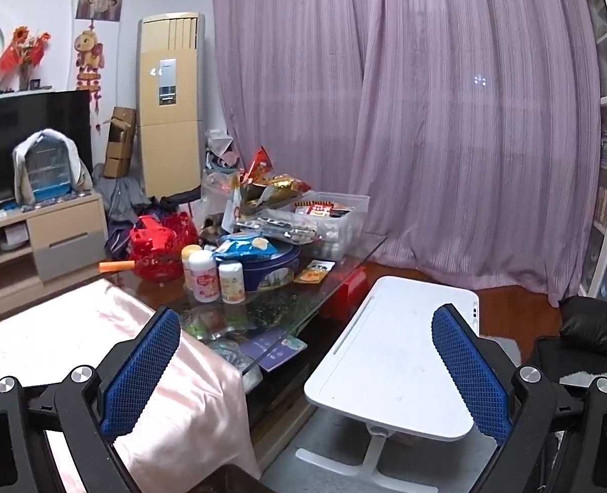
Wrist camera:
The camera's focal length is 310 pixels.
How far off is the surface at 292,299 from the surface at 375,229?
1.190 m
How far off is the surface at 311,409 from the surface at 317,203?
0.622 m
How far off is the surface at 478,364 from the surface at 98,118?
2.516 m
I'm trying to figure out if the surface at 292,299 or the surface at 478,364 is closer to the camera. Which?
The surface at 478,364
